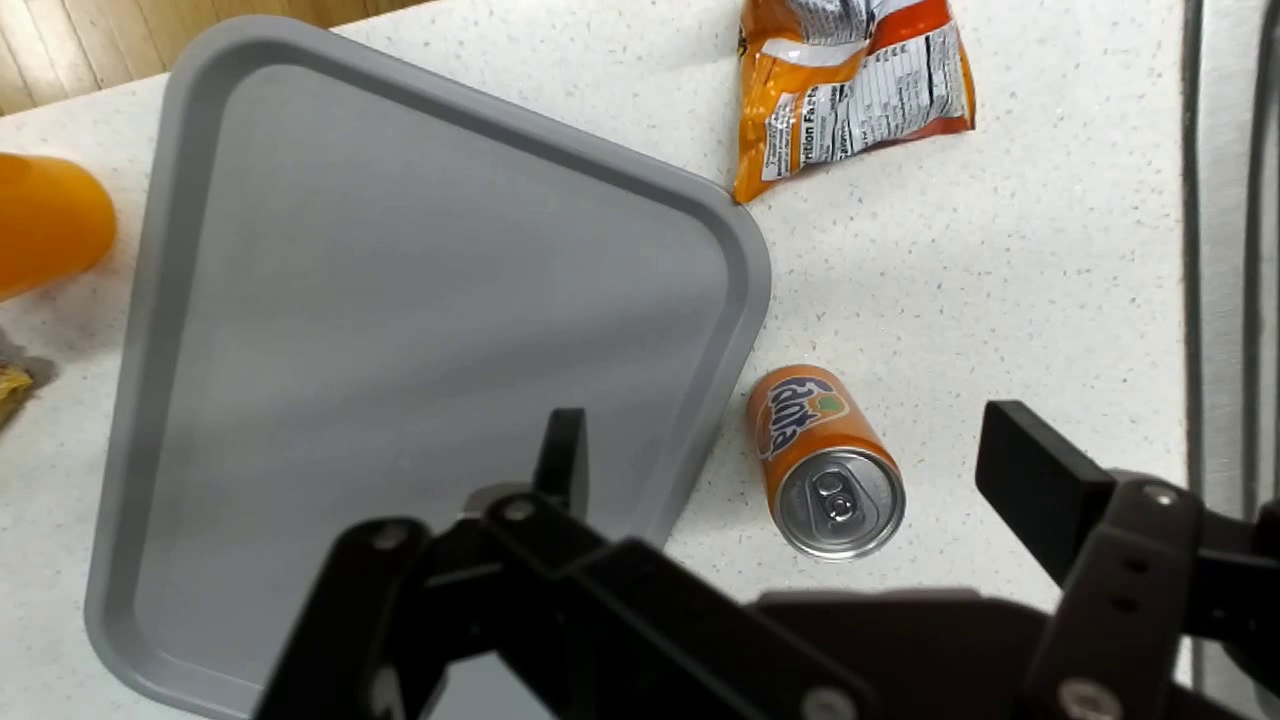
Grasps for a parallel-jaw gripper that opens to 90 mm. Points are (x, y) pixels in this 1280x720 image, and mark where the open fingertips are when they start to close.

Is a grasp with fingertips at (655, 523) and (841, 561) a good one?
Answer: No

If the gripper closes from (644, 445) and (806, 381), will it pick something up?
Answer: No

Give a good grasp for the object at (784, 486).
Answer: [[744, 502], [906, 438]]

